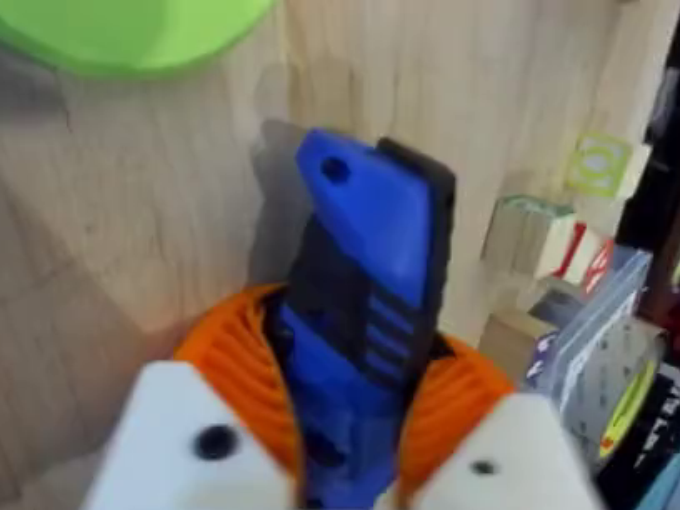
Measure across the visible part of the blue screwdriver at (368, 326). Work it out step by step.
Real size ≈ 4.7 cm
Opposite edges: (273, 311), (434, 337)
Size in the image = sqrt((434 - 273)^2 + (337 - 311)^2) = 163 px
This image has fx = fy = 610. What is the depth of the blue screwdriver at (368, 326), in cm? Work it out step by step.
Depth = focal length * real size / size in the image = 610 * 4.7 / 163 = 17.6 cm
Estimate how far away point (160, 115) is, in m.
0.143
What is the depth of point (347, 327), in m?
0.171
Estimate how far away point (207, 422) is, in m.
0.137
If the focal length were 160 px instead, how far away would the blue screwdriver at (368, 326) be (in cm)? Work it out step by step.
Depth = focal length * real size / size in the image = 160 * 4.7 / 163 = 4.6 cm
